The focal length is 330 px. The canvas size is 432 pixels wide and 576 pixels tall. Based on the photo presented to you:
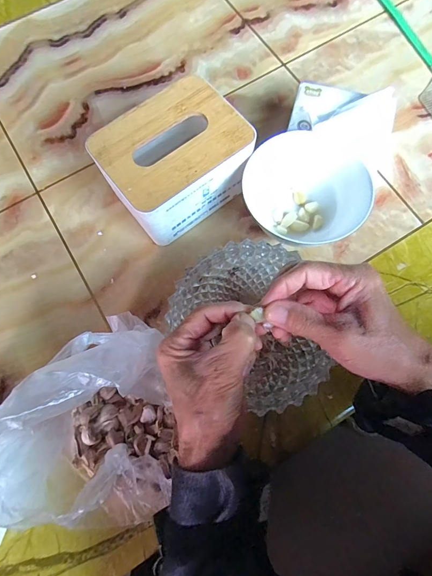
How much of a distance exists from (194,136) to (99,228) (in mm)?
172

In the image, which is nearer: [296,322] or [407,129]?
[296,322]

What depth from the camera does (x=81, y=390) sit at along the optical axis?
0.21m

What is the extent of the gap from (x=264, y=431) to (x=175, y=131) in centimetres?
34.2

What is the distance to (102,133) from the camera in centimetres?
36.2

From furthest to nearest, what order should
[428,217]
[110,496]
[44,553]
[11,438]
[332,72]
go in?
[332,72]
[428,217]
[44,553]
[110,496]
[11,438]

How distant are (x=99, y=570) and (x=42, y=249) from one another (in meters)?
0.36

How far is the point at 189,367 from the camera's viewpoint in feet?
0.83

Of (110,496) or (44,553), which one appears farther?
(44,553)

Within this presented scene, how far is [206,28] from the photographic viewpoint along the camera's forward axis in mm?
528

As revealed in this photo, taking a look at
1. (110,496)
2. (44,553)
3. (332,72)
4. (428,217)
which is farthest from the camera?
(332,72)

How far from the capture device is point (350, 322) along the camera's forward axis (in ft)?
0.80

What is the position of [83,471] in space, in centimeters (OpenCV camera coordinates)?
(-13.1, 18.2, 32.5)

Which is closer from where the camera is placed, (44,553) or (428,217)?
(44,553)

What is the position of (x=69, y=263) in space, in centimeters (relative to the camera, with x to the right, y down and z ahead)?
(-18.7, -3.0, 41.9)

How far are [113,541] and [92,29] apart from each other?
2.337 ft

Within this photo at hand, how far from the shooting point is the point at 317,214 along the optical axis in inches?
15.98

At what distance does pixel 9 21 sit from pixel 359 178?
61.9 cm

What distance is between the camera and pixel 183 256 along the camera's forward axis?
0.42 m

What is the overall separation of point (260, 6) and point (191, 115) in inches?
13.07

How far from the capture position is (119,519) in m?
0.29

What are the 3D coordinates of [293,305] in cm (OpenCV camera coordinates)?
(6.1, 1.4, 25.9)

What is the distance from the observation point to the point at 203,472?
239mm
